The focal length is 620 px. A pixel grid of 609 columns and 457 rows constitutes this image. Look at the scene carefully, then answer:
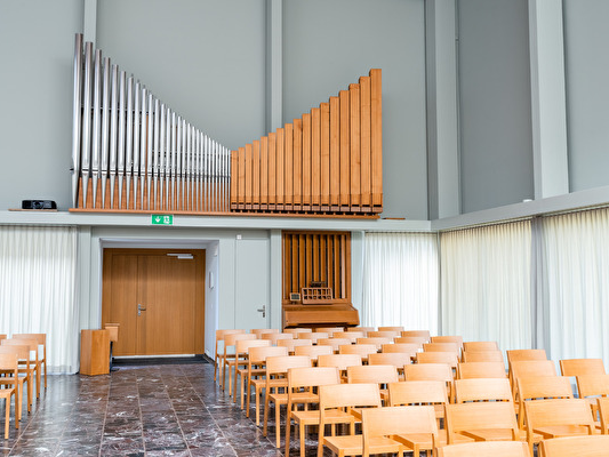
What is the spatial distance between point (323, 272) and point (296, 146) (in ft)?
8.84

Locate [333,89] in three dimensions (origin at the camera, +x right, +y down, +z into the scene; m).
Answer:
(0.63, -3.07, 13.67)

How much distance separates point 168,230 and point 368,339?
5285 mm

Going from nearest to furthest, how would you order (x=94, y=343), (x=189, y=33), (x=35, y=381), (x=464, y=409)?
(x=464, y=409) → (x=35, y=381) → (x=94, y=343) → (x=189, y=33)

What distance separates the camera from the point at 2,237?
11335 mm

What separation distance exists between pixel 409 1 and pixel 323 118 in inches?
169

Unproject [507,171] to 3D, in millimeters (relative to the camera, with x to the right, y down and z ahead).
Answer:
(3901, -1085, 11907)

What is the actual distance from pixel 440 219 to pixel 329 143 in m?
2.81

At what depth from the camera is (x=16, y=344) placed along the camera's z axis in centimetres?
834

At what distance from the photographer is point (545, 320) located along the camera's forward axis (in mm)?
9866

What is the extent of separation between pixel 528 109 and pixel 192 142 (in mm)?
6224

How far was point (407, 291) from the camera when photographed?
1323cm

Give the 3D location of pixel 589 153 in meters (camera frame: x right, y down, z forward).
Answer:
(4.50, -1.18, 9.83)

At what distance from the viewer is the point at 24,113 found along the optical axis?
1196 cm

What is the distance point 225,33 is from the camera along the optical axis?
13.2 metres

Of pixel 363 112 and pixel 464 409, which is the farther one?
pixel 363 112

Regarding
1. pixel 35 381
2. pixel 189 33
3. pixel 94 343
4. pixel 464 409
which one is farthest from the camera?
pixel 189 33

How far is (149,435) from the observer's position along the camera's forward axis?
6603 millimetres

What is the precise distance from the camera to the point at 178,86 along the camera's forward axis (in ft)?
42.3

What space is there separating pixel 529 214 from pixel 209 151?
19.2 feet

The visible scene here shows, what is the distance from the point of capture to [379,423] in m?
4.22

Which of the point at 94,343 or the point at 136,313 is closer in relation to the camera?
the point at 94,343

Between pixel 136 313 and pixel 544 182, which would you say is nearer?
pixel 544 182
